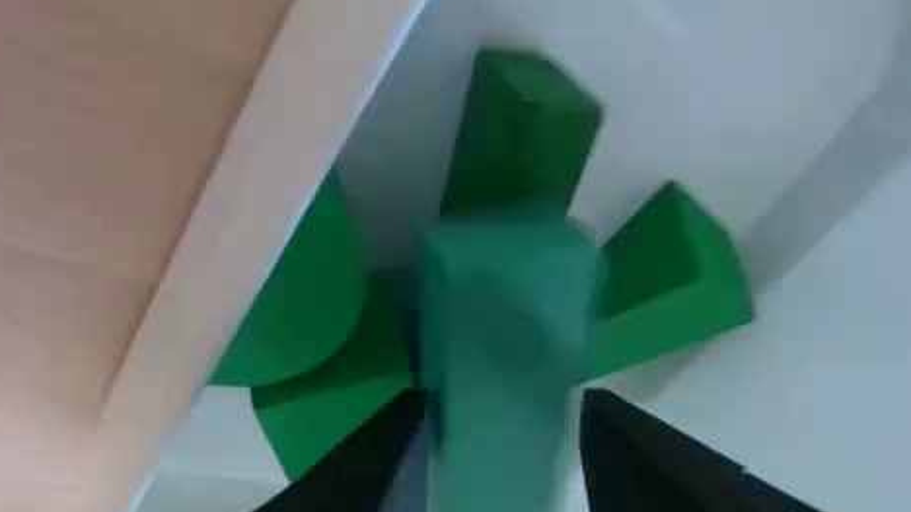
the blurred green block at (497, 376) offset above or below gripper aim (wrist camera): Up by 1 cm
